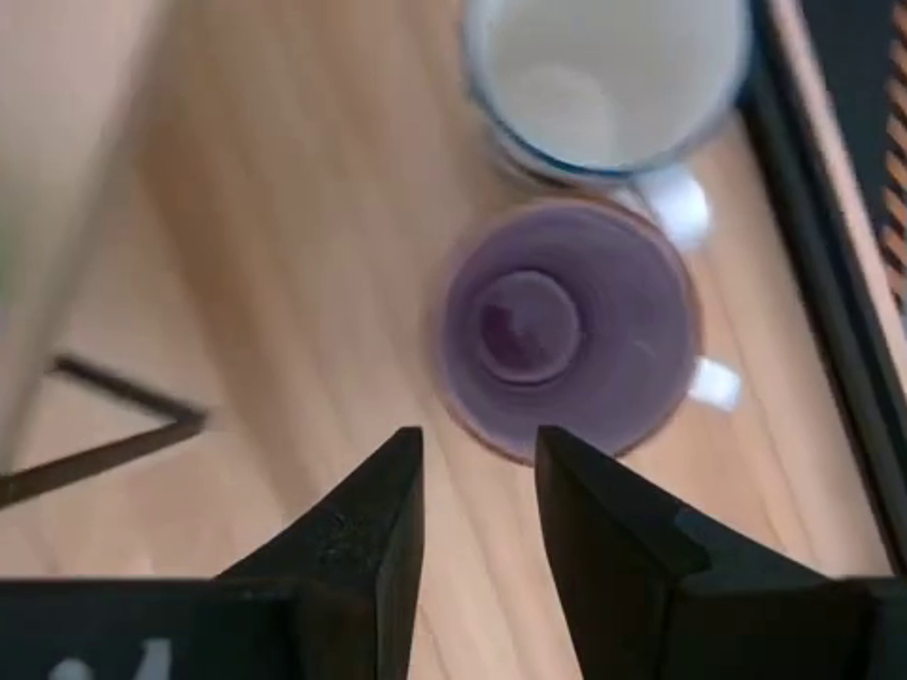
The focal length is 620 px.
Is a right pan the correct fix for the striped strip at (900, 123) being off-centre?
Yes

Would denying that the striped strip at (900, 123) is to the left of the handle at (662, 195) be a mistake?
No

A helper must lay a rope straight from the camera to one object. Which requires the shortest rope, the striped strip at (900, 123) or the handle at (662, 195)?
The handle

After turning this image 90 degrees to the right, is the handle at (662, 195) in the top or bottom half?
Bottom

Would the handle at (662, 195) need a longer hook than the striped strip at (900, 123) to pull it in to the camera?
No

